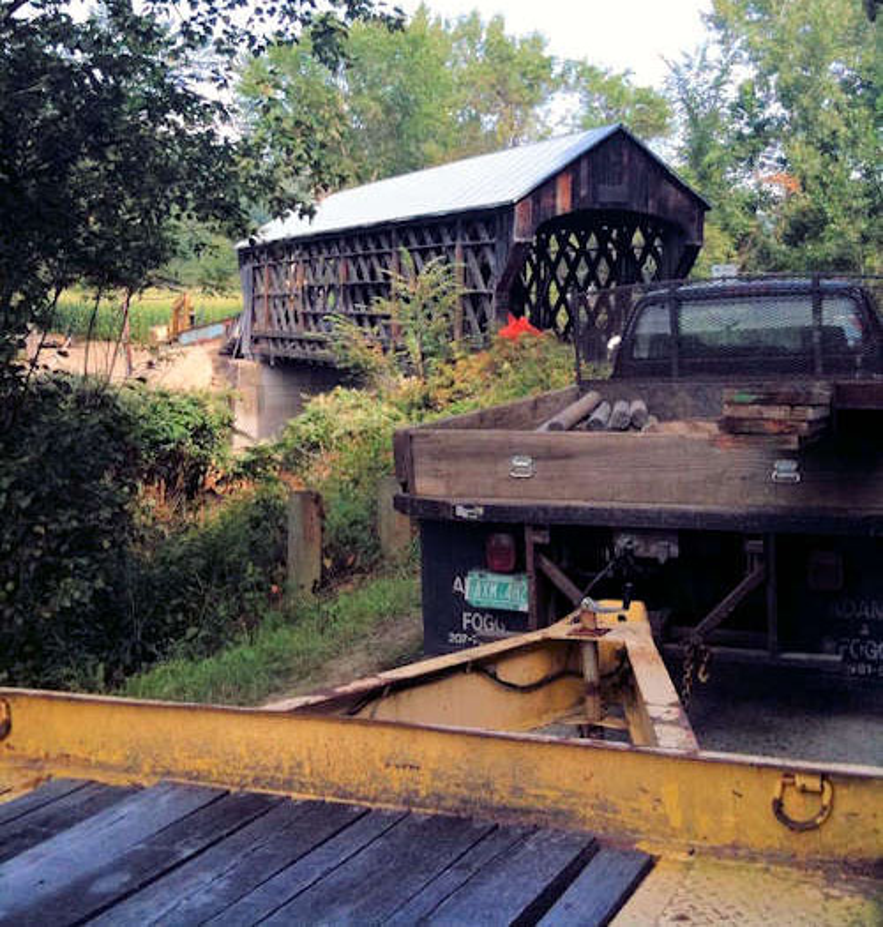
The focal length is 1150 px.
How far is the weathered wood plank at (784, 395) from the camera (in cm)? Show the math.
Endpoints: (722, 397), (832, 393)
Actual span ≈ 39.6 cm
Span in the image = √((832 − 722)² + (397 − 393)²) = 110 px
Depth = focal length × actual span ÷ span in the image = 1150 × 39.6 ÷ 110 = 414.0 cm
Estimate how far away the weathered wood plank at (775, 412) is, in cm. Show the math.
Endpoints: (721, 410), (829, 414)
Actual span ≈ 38.5 cm
Span in the image = √((829 − 721)² + (414 − 410)²) = 108 px
Depth = focal length × actual span ÷ span in the image = 1150 × 38.5 ÷ 108 = 410.0 cm
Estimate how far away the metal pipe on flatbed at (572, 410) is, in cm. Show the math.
Endpoints: (542, 431), (597, 391)
Actual span ≈ 41.6 cm
Span in the image = √((597 − 542)² + (431 − 391)²) = 68 px
Depth = focal length × actual span ÷ span in the image = 1150 × 41.6 ÷ 68 = 703.5 cm
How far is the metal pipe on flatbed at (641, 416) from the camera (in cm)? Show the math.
Endpoints: (637, 399), (641, 430)
Actual span ≈ 18.5 cm
Span in the image = √((641 − 637)² + (430 − 399)²) = 31 px
Depth = focal length × actual span ÷ span in the image = 1150 × 18.5 ÷ 31 = 686.3 cm
